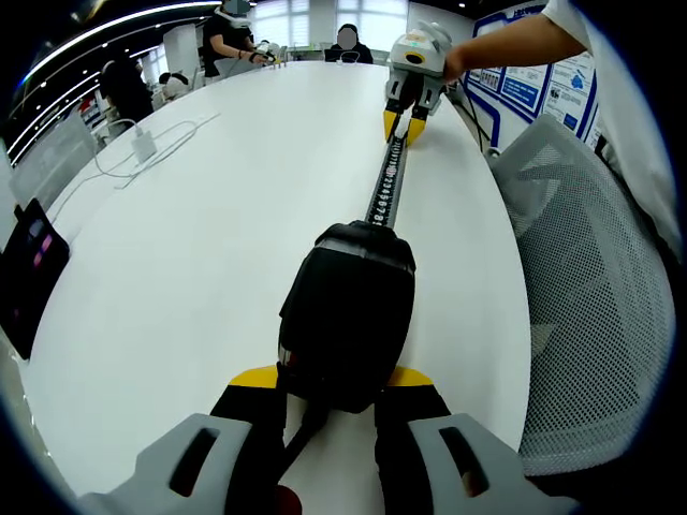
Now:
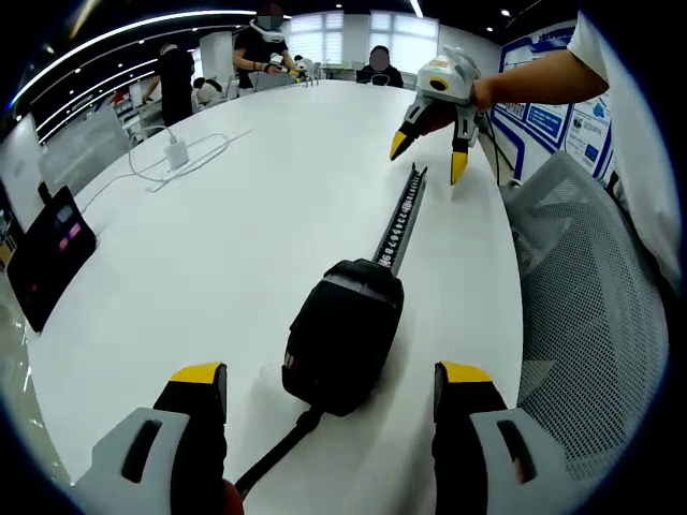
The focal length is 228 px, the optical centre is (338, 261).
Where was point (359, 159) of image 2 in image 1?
[334, 130]
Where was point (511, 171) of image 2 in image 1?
[487, 140]
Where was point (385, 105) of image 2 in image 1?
[356, 81]
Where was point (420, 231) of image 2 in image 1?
[407, 196]
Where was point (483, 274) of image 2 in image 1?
[478, 237]
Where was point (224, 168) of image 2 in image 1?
[194, 154]
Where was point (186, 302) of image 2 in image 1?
[163, 299]
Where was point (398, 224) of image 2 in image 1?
[385, 189]
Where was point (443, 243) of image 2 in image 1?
[434, 207]
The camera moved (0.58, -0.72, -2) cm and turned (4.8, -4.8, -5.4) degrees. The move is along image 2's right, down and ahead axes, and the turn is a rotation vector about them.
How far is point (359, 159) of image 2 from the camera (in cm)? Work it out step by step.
In image 1: (334, 130)
Lens distortion: too large to triangulate
Depth: about 36.1 cm
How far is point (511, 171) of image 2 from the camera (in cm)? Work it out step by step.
In image 1: (487, 140)
Lens distortion: too large to triangulate
Depth: about 214.7 cm
